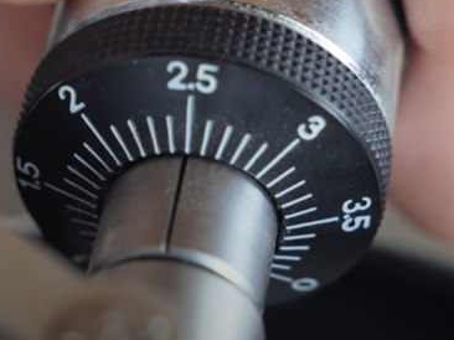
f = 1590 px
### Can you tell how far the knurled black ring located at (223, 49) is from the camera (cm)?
About 11.5 centimeters.

